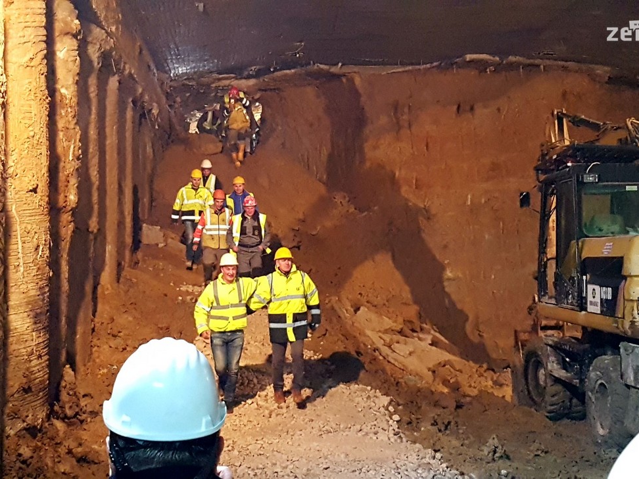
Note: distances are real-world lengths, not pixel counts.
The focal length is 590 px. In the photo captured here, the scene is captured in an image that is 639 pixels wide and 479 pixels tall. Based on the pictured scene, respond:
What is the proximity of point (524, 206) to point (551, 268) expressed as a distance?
0.99 meters

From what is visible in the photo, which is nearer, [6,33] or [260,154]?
[6,33]

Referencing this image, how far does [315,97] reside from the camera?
14.1 metres

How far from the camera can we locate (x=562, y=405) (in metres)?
7.23

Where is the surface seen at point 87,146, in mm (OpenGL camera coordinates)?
(-3106, 1240, -7895)

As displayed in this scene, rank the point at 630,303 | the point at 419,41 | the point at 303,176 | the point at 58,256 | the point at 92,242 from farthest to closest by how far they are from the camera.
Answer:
the point at 303,176 > the point at 419,41 > the point at 92,242 > the point at 58,256 > the point at 630,303

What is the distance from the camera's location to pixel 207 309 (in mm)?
7040

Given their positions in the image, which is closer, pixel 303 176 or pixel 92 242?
pixel 92 242

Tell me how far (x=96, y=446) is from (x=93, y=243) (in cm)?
332

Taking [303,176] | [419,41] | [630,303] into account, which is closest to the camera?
[630,303]

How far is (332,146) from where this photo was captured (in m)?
14.0

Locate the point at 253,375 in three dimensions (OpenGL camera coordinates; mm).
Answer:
(-930, -1916, -8298)

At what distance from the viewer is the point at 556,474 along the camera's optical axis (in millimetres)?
5706

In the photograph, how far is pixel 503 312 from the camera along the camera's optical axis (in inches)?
422

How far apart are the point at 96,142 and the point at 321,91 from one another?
6889 millimetres

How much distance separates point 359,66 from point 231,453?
8.93 metres

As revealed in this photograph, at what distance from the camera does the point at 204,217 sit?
410 inches

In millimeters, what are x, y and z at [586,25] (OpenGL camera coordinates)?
(4265, 3418, -9376)

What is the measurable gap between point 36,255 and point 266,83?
9.48 metres

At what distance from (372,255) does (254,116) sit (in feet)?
18.2

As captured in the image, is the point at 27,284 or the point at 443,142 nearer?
the point at 27,284

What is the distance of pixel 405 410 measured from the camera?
7.46m

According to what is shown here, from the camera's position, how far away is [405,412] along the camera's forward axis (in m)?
7.41
